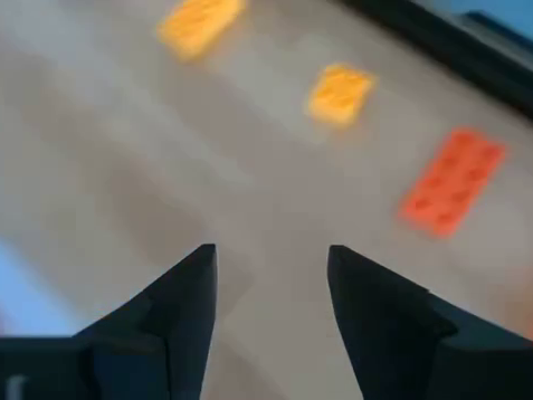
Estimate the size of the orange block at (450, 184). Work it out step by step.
Real size ~ 7.4 cm
Edge pixels: (421, 227), (483, 137)
Size in pixels = sqrt((483 - 421)**2 + (227 - 137)**2) = 109 px
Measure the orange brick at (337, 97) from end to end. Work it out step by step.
Real size ~ 3.8 cm
Edge pixels: (327, 121), (351, 69)
Size in pixels = sqrt((351 - 327)**2 + (121 - 69)**2) = 57 px
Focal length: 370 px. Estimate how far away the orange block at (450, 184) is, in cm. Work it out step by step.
Distance = focal length * real size / size in pixels = 370 * 7.4 / 109 = 25.1 cm
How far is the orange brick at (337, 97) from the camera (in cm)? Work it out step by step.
Distance = focal length * real size / size in pixels = 370 * 3.8 / 57 = 24.7 cm
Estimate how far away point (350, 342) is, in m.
0.088
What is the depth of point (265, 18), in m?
0.291
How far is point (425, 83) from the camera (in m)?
0.260
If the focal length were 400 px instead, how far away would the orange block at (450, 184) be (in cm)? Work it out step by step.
Distance = focal length * real size / size in pixels = 400 * 7.4 / 109 = 27.2 cm
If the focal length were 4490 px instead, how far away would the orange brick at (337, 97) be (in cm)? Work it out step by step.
Distance = focal length * real size / size in pixels = 4490 * 3.8 / 57 = 299.3 cm
